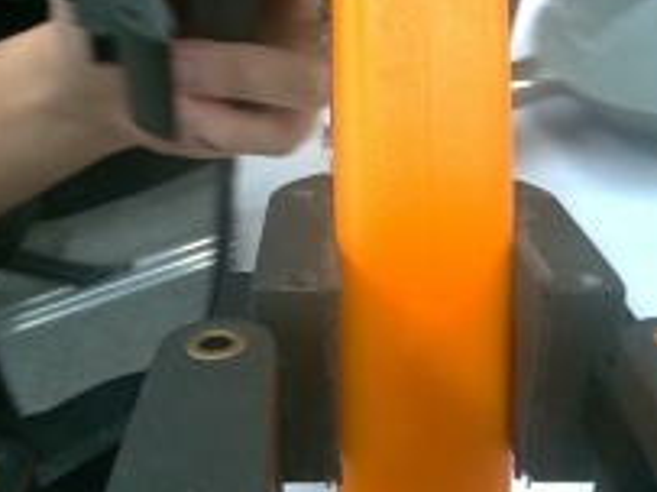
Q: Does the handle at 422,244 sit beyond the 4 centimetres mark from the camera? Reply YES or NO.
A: YES.
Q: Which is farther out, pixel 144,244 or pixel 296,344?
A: Pixel 144,244.
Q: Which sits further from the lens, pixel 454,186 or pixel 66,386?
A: Pixel 66,386.
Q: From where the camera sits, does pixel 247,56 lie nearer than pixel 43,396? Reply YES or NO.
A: YES.
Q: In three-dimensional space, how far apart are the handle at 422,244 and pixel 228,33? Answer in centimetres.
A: Approximately 16 centimetres.
